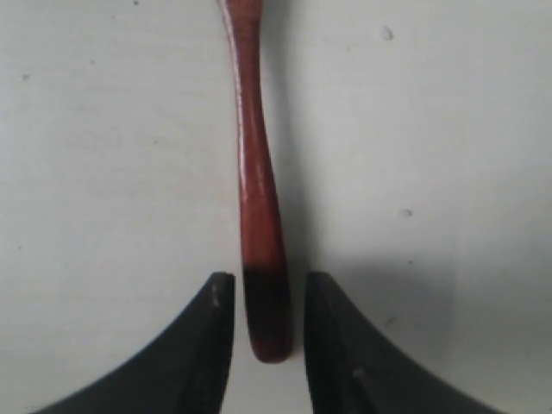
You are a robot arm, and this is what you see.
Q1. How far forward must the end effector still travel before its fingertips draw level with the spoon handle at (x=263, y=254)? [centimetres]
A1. 0.7

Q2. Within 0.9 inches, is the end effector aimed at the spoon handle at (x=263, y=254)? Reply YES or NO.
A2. YES

